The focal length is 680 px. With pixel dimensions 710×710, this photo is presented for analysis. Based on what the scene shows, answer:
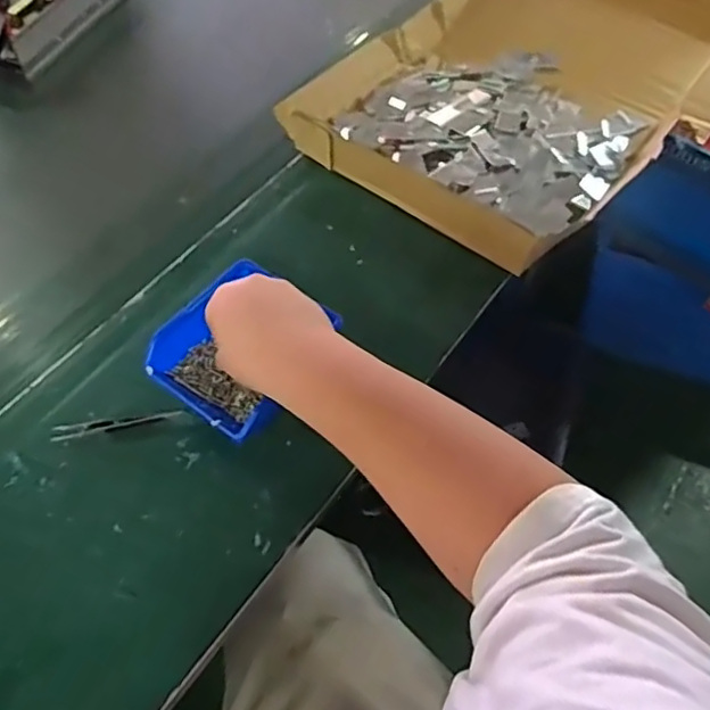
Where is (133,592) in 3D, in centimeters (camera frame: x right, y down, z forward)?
(-16.7, 18.0, 51.8)

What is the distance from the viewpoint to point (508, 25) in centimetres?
91.3

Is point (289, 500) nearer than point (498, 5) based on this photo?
Yes

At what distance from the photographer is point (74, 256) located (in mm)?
753

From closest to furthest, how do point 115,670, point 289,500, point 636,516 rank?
point 115,670 → point 289,500 → point 636,516

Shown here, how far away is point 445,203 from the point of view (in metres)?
0.719

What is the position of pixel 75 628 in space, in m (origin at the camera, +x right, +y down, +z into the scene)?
(-0.205, 0.201, 0.502)

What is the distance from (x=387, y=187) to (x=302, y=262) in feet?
0.447

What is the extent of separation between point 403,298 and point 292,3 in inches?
26.48

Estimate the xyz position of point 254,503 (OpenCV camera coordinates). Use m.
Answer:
(-0.082, 0.121, 0.557)

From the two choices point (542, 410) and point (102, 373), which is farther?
point (542, 410)

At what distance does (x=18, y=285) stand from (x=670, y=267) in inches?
48.67

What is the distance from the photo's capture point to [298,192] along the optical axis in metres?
0.756

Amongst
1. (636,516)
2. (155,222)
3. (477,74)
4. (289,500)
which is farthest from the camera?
(636,516)

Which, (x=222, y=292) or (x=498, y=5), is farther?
(x=498, y=5)

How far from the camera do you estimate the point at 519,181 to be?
0.712 meters

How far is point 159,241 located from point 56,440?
0.251 m

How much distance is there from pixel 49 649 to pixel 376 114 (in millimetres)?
644

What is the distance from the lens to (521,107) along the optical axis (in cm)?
79.1

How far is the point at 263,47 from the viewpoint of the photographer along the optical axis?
1.040 meters

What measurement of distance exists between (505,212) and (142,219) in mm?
394

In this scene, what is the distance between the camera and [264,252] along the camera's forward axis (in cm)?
71.1

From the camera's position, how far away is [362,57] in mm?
840
